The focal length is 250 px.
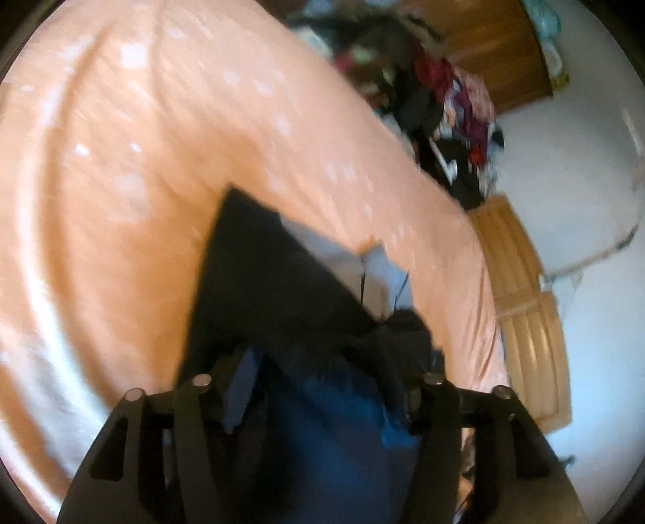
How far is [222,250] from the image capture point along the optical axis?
168 millimetres

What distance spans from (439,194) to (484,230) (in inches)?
19.39

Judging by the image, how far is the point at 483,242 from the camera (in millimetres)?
1348

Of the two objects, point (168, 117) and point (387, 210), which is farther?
point (387, 210)

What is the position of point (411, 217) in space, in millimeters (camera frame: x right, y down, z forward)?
(277, -151, 701)

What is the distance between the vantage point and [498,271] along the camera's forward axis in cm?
120.9

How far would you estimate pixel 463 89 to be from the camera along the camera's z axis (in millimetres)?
1191

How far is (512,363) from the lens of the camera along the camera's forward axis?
3.059 ft

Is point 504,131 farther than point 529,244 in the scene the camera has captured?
Yes

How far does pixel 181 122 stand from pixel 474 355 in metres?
1.029

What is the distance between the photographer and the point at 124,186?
0.117m

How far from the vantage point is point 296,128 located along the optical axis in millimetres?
335

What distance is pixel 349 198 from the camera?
1.297 ft

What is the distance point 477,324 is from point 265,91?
102.0 centimetres

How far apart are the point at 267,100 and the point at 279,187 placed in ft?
0.541

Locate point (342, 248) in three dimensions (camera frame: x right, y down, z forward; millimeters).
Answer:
(30, -24, 315)

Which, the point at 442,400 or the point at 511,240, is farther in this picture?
the point at 511,240

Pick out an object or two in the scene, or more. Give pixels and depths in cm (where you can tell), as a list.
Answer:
- dark navy garment (262,290)
- peach bed sheet (120,181): 11.5 cm
